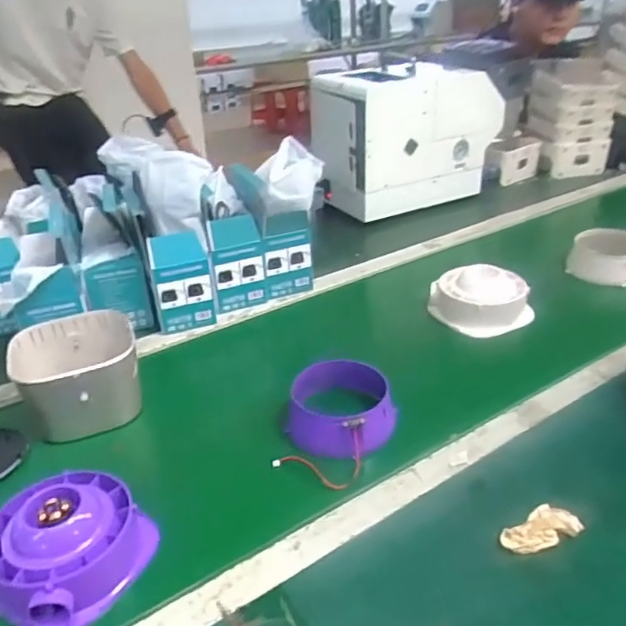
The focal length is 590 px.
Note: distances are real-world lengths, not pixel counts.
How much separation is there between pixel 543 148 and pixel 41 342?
4.106ft

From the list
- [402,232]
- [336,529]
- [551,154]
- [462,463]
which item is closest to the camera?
[336,529]

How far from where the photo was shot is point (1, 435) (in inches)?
28.63

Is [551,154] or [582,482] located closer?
[582,482]

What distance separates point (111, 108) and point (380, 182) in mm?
1278

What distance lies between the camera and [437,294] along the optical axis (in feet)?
3.053

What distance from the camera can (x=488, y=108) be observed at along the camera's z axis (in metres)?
1.249

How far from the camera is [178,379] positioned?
38.06 inches

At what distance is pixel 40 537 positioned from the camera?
20.37 inches

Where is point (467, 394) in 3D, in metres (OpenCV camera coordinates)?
(0.329, 0.174, 1.250)

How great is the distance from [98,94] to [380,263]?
58.67 inches

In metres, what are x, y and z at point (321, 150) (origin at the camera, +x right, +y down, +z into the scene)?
(0.019, -0.352, 1.277)

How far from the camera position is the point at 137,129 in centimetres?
207.4

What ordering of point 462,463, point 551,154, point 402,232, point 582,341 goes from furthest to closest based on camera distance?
point 551,154, point 402,232, point 582,341, point 462,463

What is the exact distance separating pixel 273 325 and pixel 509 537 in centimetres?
53.3

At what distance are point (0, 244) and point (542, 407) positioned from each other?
2.650ft

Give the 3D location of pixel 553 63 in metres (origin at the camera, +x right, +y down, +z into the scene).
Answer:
(0.590, -0.611, 1.443)

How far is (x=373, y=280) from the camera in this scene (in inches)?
50.88

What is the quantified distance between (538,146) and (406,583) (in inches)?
48.69

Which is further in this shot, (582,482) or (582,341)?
(582,341)

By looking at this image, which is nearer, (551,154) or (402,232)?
(402,232)

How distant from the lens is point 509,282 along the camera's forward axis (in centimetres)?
93.0

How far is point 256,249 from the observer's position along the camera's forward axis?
0.932 metres
